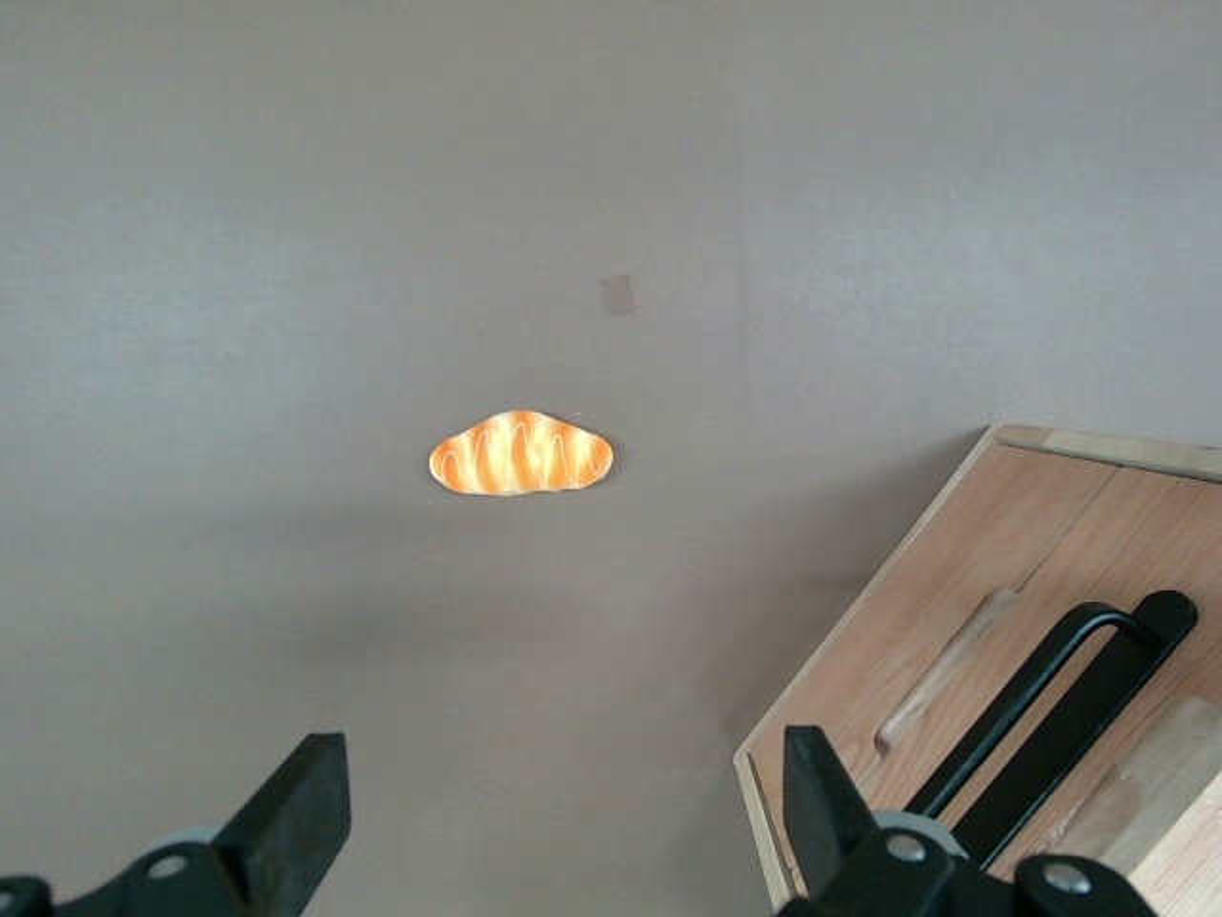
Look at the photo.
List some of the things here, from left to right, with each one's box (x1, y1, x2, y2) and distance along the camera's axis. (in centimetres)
- orange bread: [430, 411, 613, 495], 54.3 cm
- wooden box: [735, 426, 1222, 917], 44.6 cm

